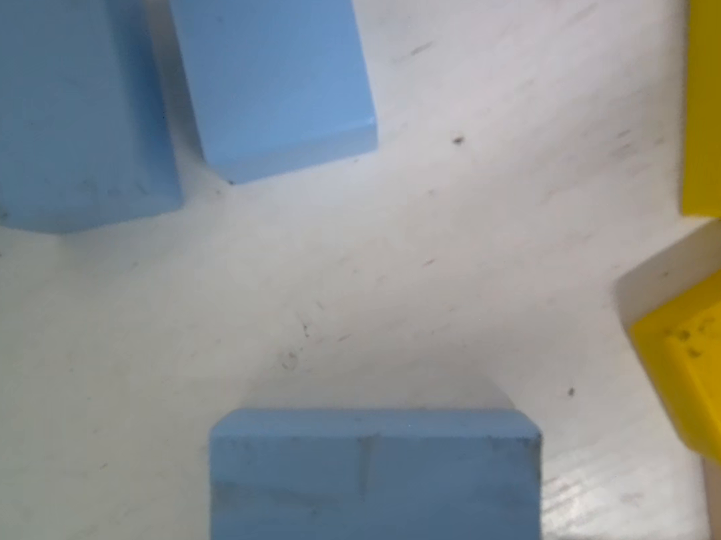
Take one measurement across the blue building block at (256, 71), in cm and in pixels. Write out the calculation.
Actual span ≈ 3.0 cm
Edge pixels: (189, 86), (361, 48)
Span in pixels = √((361 − 189)² + (86 − 48)²) = 176 px
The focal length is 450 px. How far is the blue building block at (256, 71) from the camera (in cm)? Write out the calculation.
Depth = focal length × actual span ÷ span in pixels = 450 × 3.0 ÷ 176 = 7.7 cm
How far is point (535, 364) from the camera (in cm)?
9.3
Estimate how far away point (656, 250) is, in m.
0.091
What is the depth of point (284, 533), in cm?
7.9
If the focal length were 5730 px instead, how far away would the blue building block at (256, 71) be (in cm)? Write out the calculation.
Depth = focal length × actual span ÷ span in pixels = 5730 × 3.0 ÷ 176 = 97.7 cm
